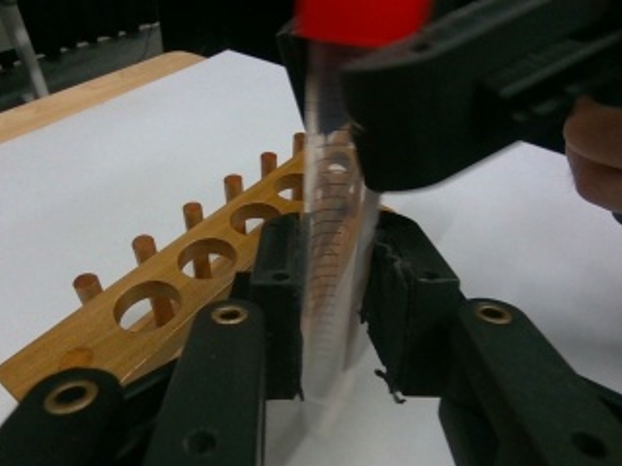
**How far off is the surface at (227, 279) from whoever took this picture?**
15.8 centimeters

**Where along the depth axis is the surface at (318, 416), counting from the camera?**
20.9 centimeters

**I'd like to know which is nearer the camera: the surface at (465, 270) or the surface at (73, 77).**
The surface at (465, 270)

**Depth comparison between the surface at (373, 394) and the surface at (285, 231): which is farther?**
The surface at (373, 394)

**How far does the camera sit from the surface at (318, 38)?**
7.1 centimeters

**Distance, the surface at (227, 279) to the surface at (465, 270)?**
19.2 centimeters

